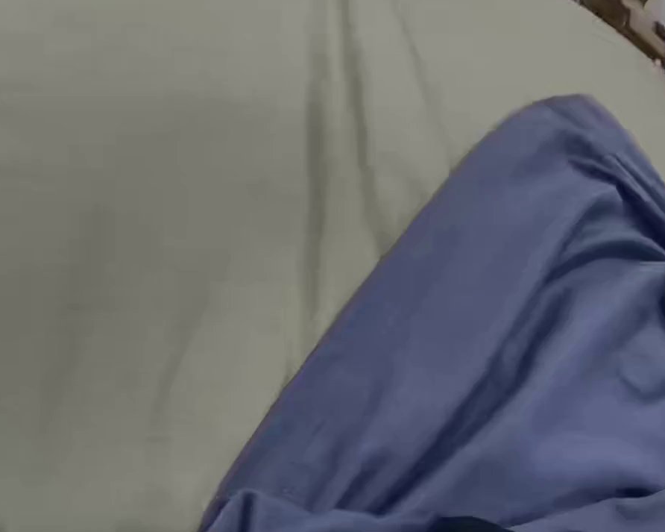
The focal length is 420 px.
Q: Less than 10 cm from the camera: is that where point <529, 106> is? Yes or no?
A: No.
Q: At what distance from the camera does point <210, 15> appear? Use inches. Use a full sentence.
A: Along the camera's viewing axis, point <210, 15> is 9.0 in out.
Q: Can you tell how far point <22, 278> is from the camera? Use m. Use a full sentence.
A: Measured from the camera, point <22, 278> is 0.114 m away.
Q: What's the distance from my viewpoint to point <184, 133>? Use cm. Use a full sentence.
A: Point <184, 133> lies at roughly 16.4 cm from the camera.
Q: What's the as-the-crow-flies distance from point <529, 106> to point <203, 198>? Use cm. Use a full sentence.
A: Point <529, 106> and point <203, 198> are 23.1 cm apart.
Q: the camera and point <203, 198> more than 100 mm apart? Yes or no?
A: Yes.
